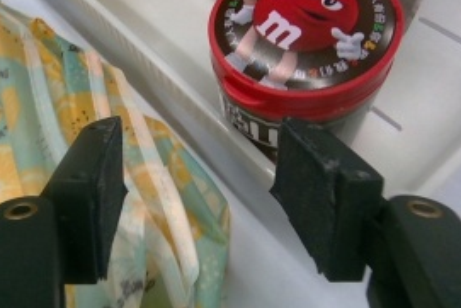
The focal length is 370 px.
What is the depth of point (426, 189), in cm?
13.1
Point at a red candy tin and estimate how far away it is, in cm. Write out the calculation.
Location: (307, 22)
Edges: (215, 69), (402, 24)
Apparent size = sqrt((402 - 215)^2 + (69 - 24)^2) = 192 px
Real size: about 6.1 cm
Distance from the camera = focal length * real size / apparent size = 370 * 6.1 / 192 = 11.8 cm
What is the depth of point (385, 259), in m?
0.07
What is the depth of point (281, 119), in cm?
12.6
